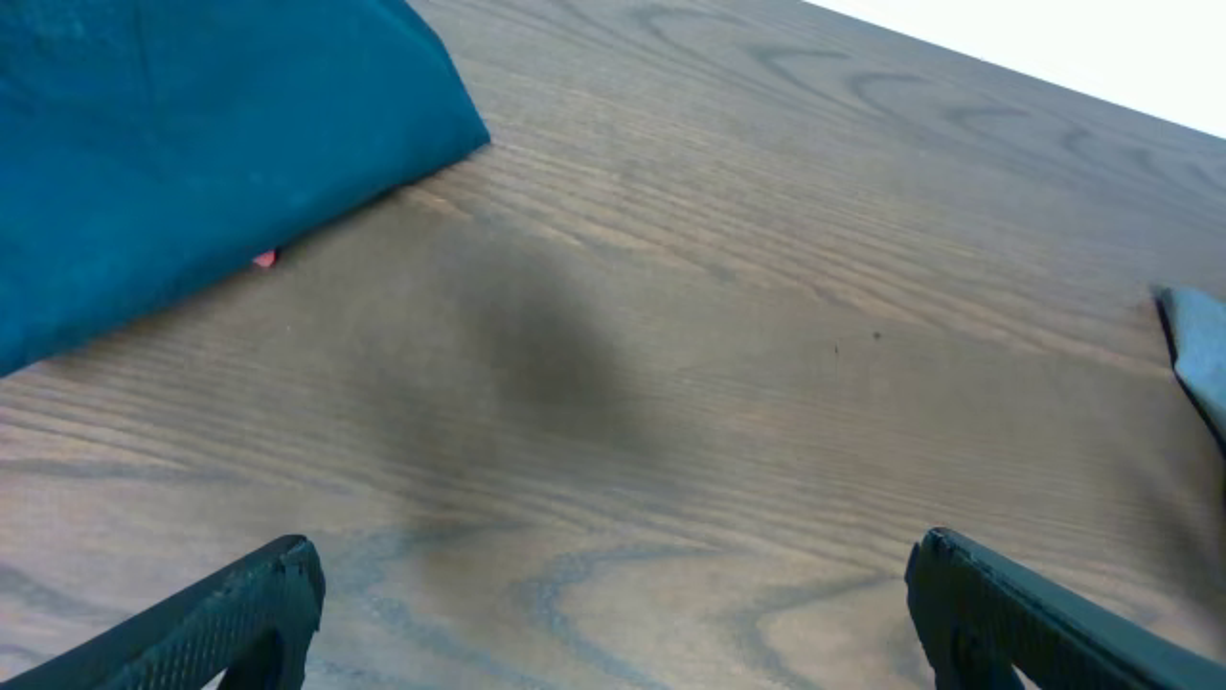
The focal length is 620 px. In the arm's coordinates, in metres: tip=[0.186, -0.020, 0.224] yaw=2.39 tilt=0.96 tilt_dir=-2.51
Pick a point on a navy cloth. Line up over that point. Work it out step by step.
Navy cloth: pixel (215, 117)
Going straight down, the gripper lands at: (483, 633)
Error right in the picture ≈ -0.158 m
Error up in the picture ≈ 0.218 m
Picture right, in the arm's axes = (cos(yaw), sin(yaw)) = (cos(2.39), sin(2.39)) = (-0.731, 0.683)
Picture up, in the arm's axes = (-sin(yaw), cos(yaw)) = (-0.683, -0.731)
Move = error right * picture right + error up * picture up = -0.158 * (-0.731, 0.683) + 0.218 * (-0.683, -0.731) = (-0.033, -0.267) m
Goal = tip + move = (0.186, -0.020) + (-0.033, -0.267) = (0.153, -0.287) m
Distance to move = sqrt((-0.033)^2 + (-0.267)^2) = 0.269 m
Lined up before moving (within 0.02 m)? 0.269 >= 0.02, so no
